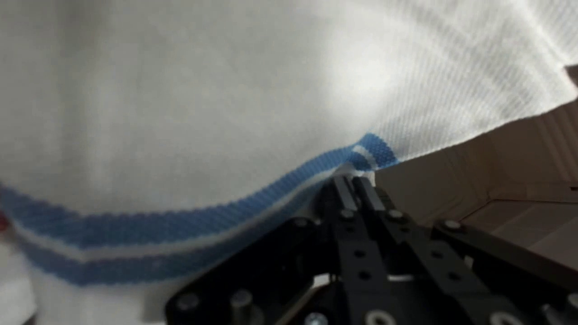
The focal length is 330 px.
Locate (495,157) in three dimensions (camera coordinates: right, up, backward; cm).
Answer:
(23.4, 0.7, -37.6)

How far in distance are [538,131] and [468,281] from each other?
0.305 m

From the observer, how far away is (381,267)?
0.093 m

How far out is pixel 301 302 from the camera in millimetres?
115

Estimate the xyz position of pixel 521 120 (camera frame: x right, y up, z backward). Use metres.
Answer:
(0.227, 0.042, -0.325)

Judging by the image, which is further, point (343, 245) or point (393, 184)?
point (393, 184)

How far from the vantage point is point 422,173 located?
15.78 inches

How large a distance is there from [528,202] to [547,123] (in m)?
0.100

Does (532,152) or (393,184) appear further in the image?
(393,184)

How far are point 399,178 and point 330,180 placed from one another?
262 millimetres

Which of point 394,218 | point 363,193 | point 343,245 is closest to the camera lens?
point 343,245

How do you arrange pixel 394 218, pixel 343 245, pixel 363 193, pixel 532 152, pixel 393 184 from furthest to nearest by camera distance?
pixel 393 184
pixel 532 152
pixel 363 193
pixel 394 218
pixel 343 245

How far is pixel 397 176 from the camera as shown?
1.305 feet

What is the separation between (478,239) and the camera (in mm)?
114

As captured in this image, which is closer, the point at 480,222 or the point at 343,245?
the point at 343,245

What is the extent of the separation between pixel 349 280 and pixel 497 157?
362 mm

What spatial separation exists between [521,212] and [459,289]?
334 millimetres

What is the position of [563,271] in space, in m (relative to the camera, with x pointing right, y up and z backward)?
(0.082, -0.032, -0.099)

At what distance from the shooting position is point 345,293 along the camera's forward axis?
86mm

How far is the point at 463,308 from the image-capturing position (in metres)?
0.076

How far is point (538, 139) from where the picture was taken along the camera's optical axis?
1.057 ft

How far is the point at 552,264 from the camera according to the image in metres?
0.102

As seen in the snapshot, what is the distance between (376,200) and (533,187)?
30.8 cm
